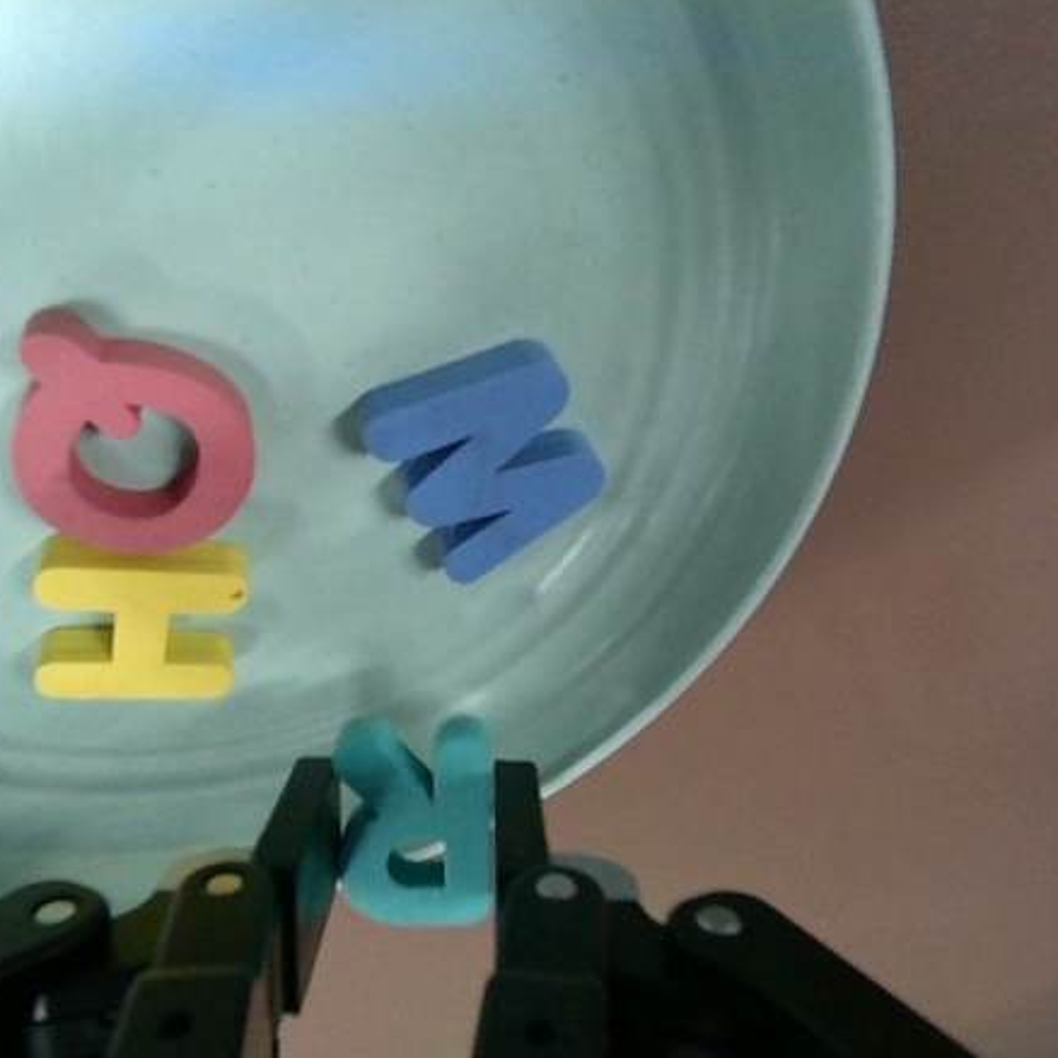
Prompt: Does the width of the pink letter at <92, 380> exceed 1.4 centimeters? Answer yes or no.
Response: yes

Prompt: What depth would a depth sensor at the camera report for the pale mint green plate at <334, 146>? Roughly is fine.
Response: 12 centimeters

